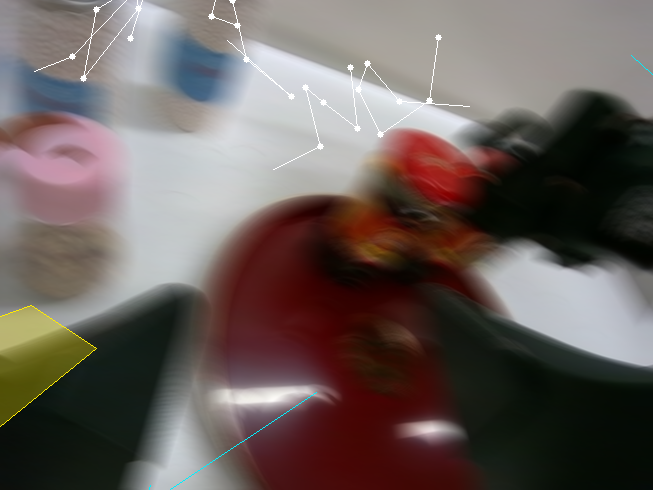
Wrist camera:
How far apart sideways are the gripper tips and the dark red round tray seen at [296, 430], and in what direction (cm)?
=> 1.1 cm to the left
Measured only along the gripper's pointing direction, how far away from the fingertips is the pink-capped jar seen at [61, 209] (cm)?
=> ~5.2 cm
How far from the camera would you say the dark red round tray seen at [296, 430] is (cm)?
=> ~27.1 cm
